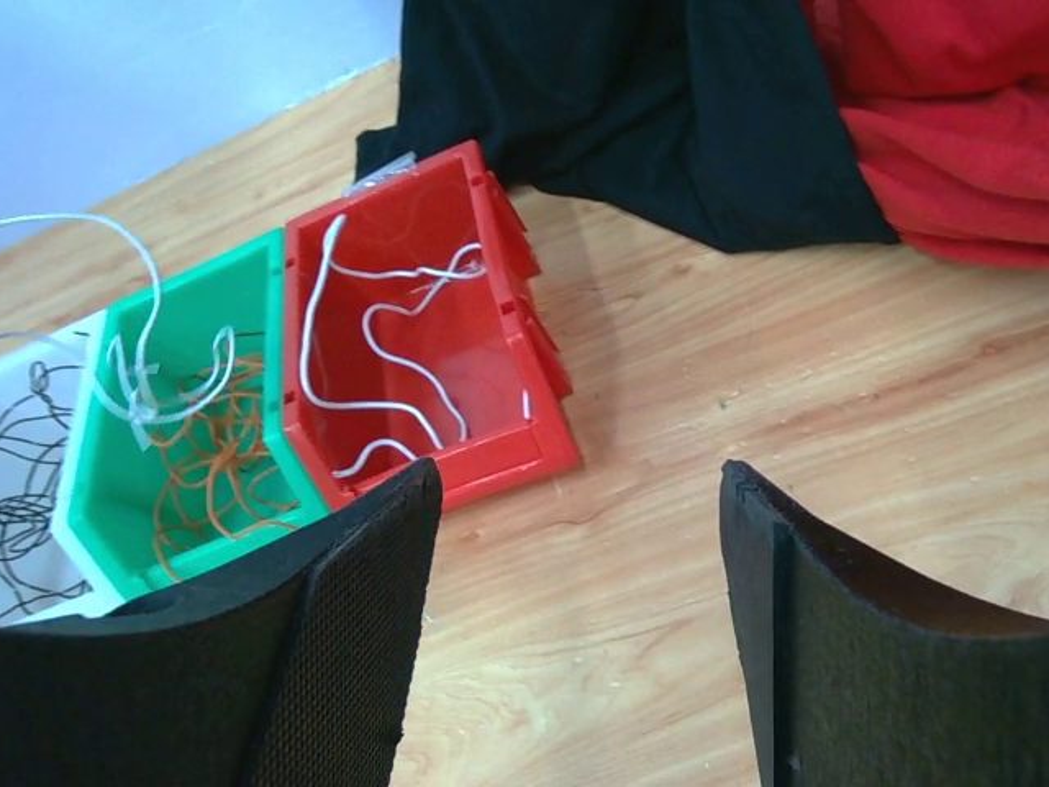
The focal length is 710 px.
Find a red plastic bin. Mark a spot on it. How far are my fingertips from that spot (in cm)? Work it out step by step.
Where the fingertips would meet: pixel (581, 482), depth ≈ 14.9 cm
Red plastic bin: pixel (440, 209), depth ≈ 40.0 cm
Ahead = object depth - fingertip depth = 40.0 - 14.9 = 25.1 cm
Right of the fingertips ≈ -9.1 cm
Down from the fingertips ≈ -12.2 cm
Total distance = √(ahead² + right² + down²) = √(25.1² + (-9.1)² + (-12.2)²) = 29.4 cm
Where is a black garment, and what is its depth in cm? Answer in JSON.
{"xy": [648, 105], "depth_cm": 43.0}
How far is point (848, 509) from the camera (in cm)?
30.4
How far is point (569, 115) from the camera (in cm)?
41.6
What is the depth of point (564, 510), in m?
0.346
